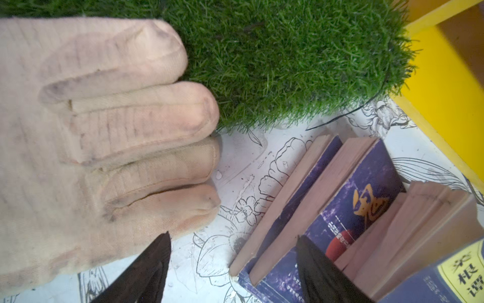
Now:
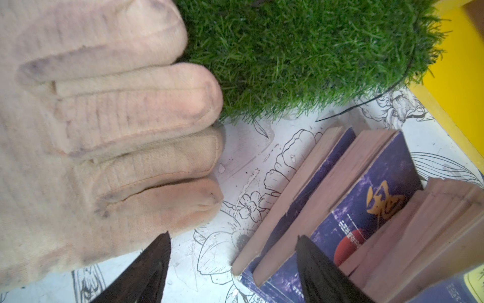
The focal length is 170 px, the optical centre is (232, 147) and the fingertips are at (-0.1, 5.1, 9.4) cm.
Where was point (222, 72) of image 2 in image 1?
[219, 88]
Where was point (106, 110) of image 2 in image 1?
[115, 123]
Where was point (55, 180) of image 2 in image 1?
[68, 187]
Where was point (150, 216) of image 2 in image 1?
[153, 220]
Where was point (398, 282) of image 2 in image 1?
[382, 277]
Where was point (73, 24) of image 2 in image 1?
[90, 51]
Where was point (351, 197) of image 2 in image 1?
[338, 200]
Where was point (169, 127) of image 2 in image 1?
[171, 138]
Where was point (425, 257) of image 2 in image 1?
[404, 253]
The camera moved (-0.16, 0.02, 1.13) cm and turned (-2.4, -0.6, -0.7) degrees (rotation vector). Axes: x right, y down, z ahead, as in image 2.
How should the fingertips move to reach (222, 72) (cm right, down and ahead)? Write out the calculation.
In image 1: (219, 88)
Lens distortion: small
With the camera's turn undone = (219, 88) rotated by (2.4, 0.6, 0.7) degrees = (221, 80)
Disparity in y = 80 - 72 = 8 px, too small to triangulate
Depth ≈ 10.5 cm
Right of the camera ≈ -0.6 cm
Down from the camera ≈ -4.3 cm
From the fingertips = (right, down, depth) - fingertips = (-0.6, -4.3, 10.5) - (-0.1, 5.1, 9.4) = (-0.5, -9.4, 1.1) cm
Is that point where the fingertips would close? no
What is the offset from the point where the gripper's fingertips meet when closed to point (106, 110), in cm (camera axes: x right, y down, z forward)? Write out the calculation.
In image 1: (115, 123)
Lens distortion: small
With the camera's turn undone = (115, 123) rotated by (2.4, 0.6, 0.7) degrees = (117, 114)
Disparity in x = 117 - 106 = 11 px
Pixels from centre = 117 - 232 = -115 px
Depth = (focal length · move right - pixels from centre · move ahead) / disparity = (170 · (-0.16) - (-115) · 1.13) / 11 = (-27.2 - (-129.95)) / 11 = 102.75 / 11 = 9.3 cm
Right of the camera = (x - centre x) · depth / focal length = (106 - 232) · 9.3 / 170 = -6.9 cm
Down from the camera = (y - centre y) · depth / focal length = (110 - 147) · 9.3 / 170 = -2.0 cm
From the fingertips = (right, down, depth) - fingertips = (-6.9, -2.0, 9.3) - (-0.1, 5.1, 9.4) = (-6.8, -7.1, -0.1) cm
Is that point where the fingertips would close? no
